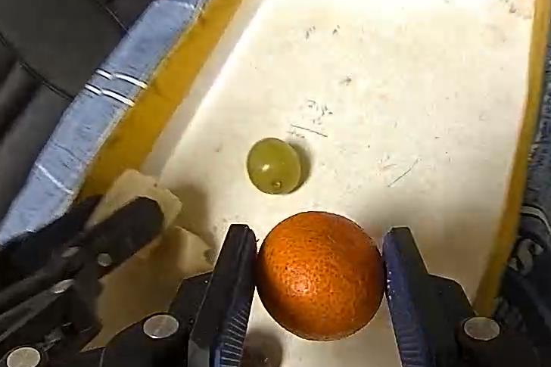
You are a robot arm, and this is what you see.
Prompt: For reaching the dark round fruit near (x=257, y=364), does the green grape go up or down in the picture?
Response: Down.

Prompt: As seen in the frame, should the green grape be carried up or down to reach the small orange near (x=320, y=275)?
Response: Down.

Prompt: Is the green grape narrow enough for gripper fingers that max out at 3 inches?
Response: Yes.

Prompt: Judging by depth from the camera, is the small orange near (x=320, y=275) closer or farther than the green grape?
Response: Closer.

